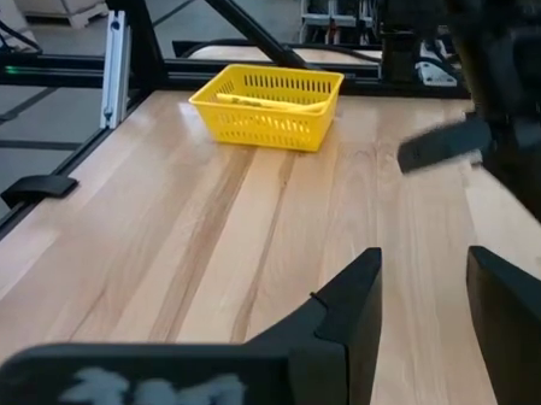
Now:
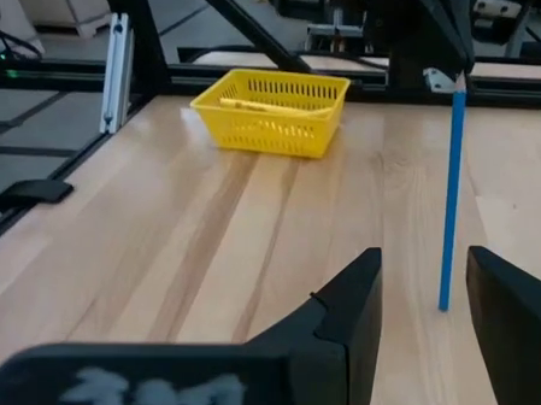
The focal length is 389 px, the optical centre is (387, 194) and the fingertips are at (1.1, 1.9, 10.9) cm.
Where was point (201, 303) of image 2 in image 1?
[202, 296]
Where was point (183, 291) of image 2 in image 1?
[185, 284]
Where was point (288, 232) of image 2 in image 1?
[285, 224]
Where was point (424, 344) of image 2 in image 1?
[417, 333]
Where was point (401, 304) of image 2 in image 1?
[395, 294]
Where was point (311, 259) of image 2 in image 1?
[308, 250]
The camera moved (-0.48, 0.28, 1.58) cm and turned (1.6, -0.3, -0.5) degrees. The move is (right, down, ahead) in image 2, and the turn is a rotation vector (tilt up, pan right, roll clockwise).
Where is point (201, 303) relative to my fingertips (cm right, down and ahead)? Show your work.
In image 1: (202, 296)
Lens distortion: small
Corrected for the turn = (202, 296) rotated by (-1.6, 0.3, 0.5) degrees = (202, 306)
Parallax in y = 306 - 303 = 3 px, too small to triangulate
Estimated depth: about 28.2 cm
Right of the camera = (x - centre x) * depth / focal length = (201 - 387) * 28.2 / 389 = -13.5 cm
Down from the camera = (y - centre y) * depth / focal length = (303 - 194) * 28.2 / 389 = 7.9 cm
Offset = (right, down, depth) - fingertips = (-13.5, 7.9, 28.2) - (1.1, 1.9, 10.9) = (-14.6, 6.0, 17.3) cm
Would closing now pinch that exact spot? no
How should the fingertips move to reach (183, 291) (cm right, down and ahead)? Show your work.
In image 1: (185, 284)
Lens distortion: small
Corrected for the turn = (185, 284) rotated by (-1.6, 0.3, 0.5) degrees = (185, 293)
Parallax in x = 185 - 183 = 2 px, too small to triangulate
Estimated depth: about 29.0 cm
Right of the camera = (x - centre x) * depth / focal length = (183 - 387) * 29.0 / 389 = -15.2 cm
Down from the camera = (y - centre y) * depth / focal length = (291 - 194) * 29.0 / 389 = 7.2 cm
Offset = (right, down, depth) - fingertips = (-15.2, 7.2, 29.0) - (1.1, 1.9, 10.9) = (-16.3, 5.3, 18.1) cm
Would closing now pinch that exact spot? no
